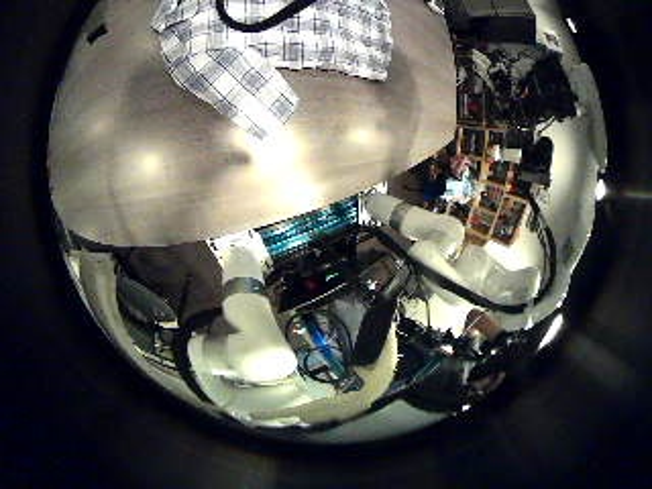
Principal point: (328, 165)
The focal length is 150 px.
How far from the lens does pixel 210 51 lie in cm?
16.1

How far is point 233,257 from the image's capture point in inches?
11.11

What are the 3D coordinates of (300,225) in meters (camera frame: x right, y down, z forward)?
(-0.080, 0.173, 0.421)

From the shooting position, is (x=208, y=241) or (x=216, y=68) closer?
(x=216, y=68)

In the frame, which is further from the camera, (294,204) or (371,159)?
(371,159)

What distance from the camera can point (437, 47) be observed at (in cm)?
45.6

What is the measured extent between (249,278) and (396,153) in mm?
479

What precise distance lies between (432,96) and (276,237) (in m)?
0.710

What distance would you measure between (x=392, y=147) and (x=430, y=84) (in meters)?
0.323

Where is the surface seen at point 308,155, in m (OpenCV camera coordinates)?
(-0.038, -0.018, 0.297)

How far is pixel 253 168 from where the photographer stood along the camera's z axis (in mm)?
251

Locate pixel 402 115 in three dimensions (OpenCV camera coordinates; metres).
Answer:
(0.213, -0.144, 0.406)

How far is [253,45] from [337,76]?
0.169 m

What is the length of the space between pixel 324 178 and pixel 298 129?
116 mm

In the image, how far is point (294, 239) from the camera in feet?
1.383

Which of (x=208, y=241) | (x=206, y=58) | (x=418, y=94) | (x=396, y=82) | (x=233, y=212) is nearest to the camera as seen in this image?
(x=206, y=58)

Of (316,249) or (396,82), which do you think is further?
(316,249)

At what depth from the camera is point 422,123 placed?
1.537 ft

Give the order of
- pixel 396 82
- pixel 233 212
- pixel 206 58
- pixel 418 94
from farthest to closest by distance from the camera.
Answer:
1. pixel 418 94
2. pixel 396 82
3. pixel 233 212
4. pixel 206 58

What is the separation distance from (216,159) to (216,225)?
0.123 meters

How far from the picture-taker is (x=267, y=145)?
25.5 cm

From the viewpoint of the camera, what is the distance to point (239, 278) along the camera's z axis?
0.234 m

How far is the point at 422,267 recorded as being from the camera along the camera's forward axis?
0.793 feet
